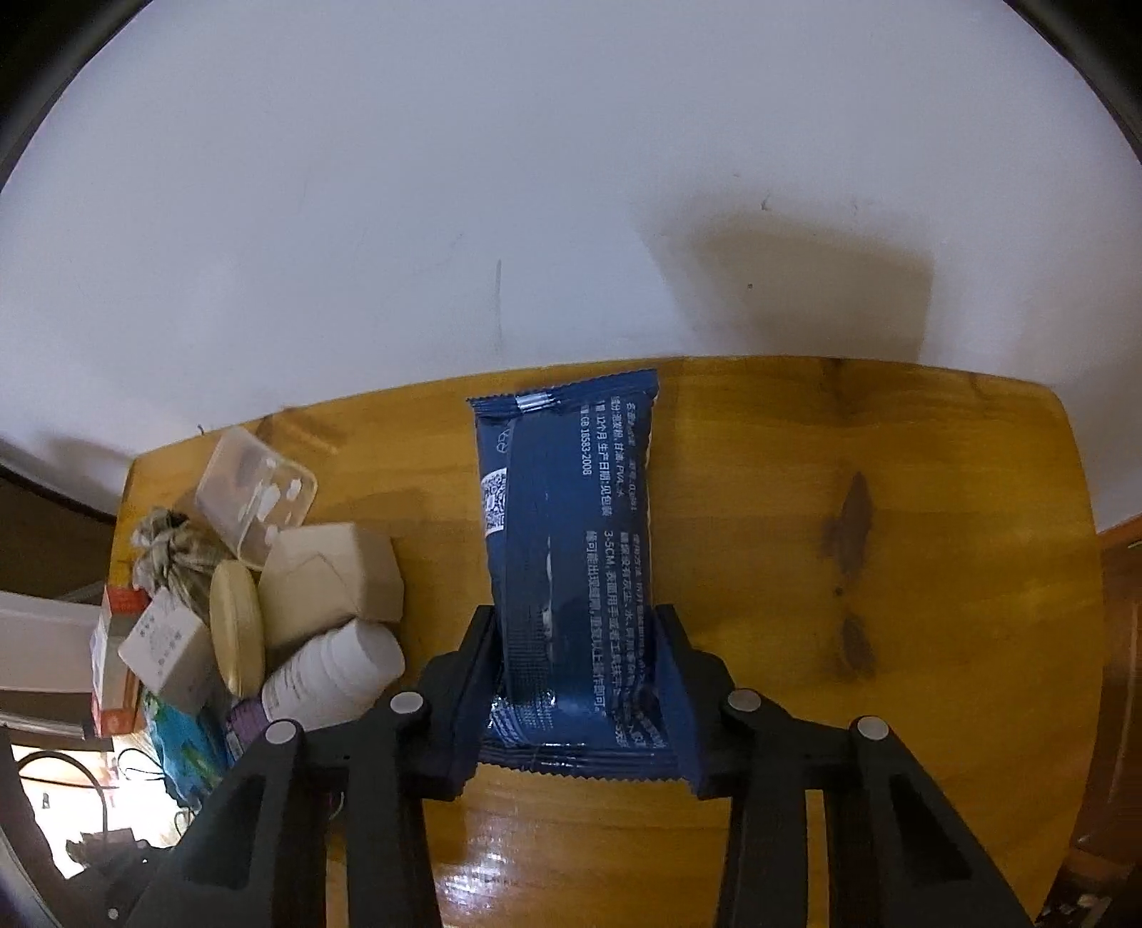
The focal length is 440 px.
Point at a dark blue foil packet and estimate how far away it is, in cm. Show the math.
Position in the image: (572, 543)
Edge pixels: (491, 583), (649, 575)
Size in the image = sqrt((649 - 491)**2 + (583 - 575)**2) = 158 px
Actual size ~ 4.0 cm
Depth = focal length * actual size / size in the image = 440 * 4.0 / 158 = 11.1 cm
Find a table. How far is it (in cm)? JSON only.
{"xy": [928, 500], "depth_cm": 12.1}
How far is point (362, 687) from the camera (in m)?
0.114
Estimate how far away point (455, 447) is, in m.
0.157
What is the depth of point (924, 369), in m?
0.133
